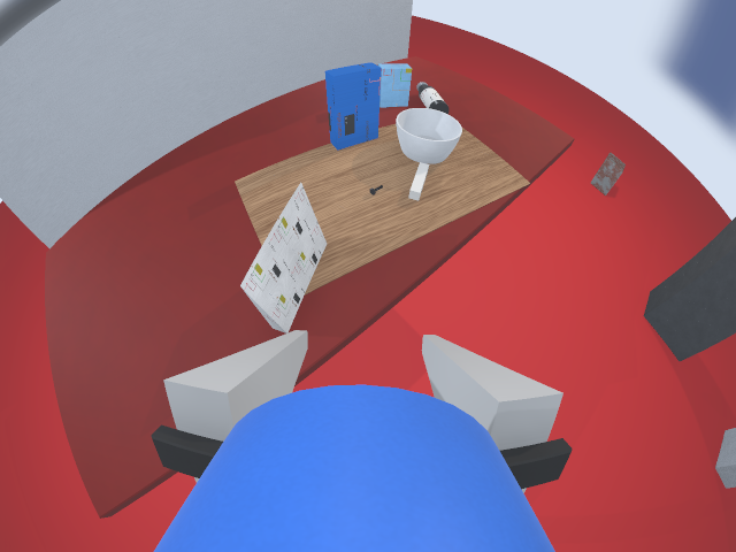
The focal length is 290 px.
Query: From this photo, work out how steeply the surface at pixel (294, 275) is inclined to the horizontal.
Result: 80°
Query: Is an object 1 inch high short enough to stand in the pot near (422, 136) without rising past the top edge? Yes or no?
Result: yes
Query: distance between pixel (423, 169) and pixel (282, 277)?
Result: 12 inches
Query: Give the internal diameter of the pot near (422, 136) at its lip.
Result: 5 inches
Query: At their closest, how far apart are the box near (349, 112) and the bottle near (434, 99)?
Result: 6 inches
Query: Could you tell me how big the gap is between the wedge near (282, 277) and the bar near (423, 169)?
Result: 6 inches
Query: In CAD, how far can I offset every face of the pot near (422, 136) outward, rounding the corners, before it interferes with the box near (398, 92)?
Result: 5 inches
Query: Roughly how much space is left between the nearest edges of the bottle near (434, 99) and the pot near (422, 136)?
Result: 3 inches
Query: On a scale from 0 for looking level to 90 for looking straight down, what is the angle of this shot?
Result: 60°
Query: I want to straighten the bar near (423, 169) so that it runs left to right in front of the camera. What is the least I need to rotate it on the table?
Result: 71°
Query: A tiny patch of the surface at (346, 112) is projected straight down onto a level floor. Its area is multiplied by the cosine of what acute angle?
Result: 90°
